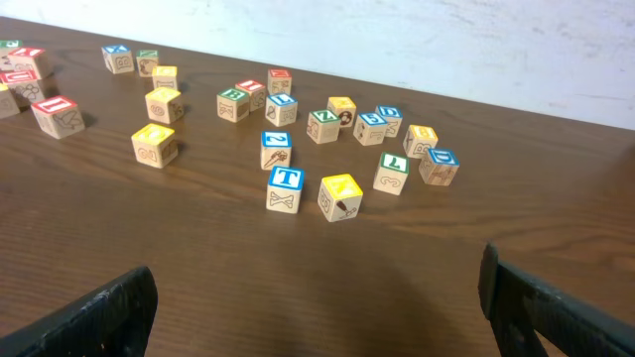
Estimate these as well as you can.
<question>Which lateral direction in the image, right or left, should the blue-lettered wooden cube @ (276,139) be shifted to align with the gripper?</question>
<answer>right</answer>
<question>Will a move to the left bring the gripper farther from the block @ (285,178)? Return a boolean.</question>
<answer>false</answer>
